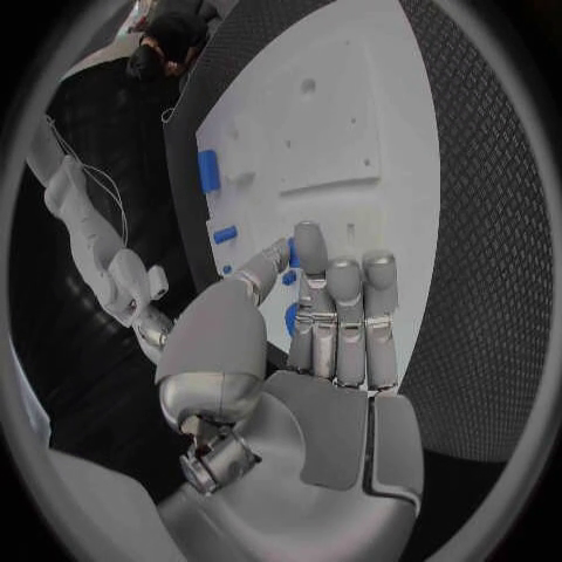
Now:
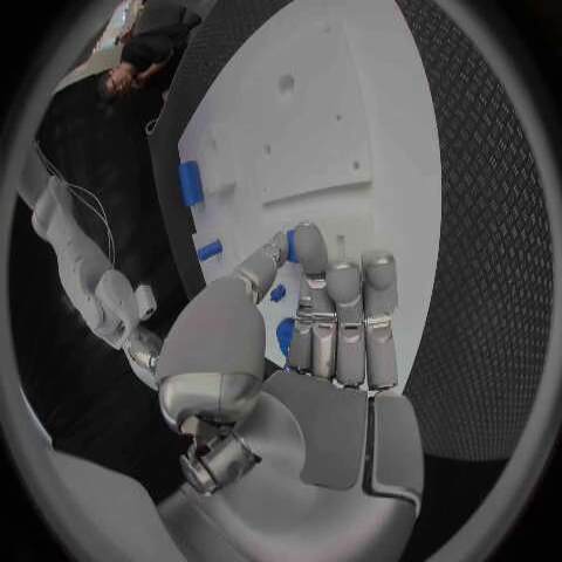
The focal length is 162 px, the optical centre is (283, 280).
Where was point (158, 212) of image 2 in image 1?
[171, 199]
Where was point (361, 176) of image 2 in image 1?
[371, 172]
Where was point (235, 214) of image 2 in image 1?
[252, 202]
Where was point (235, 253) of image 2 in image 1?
[250, 238]
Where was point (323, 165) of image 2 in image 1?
[338, 161]
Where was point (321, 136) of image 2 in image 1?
[337, 135]
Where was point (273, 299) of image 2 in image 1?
[284, 282]
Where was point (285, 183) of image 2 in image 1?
[302, 175]
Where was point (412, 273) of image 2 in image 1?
[414, 263]
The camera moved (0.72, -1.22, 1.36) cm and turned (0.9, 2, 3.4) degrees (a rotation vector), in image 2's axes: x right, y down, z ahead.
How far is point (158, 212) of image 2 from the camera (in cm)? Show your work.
Same point in image 1: (171, 199)
Lens distortion: too large to triangulate
Estimated depth ≈ 51.3 cm
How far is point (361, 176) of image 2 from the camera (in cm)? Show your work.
Same point in image 1: (371, 172)
Lens distortion: too large to triangulate
Estimated depth ≈ 9.7 cm
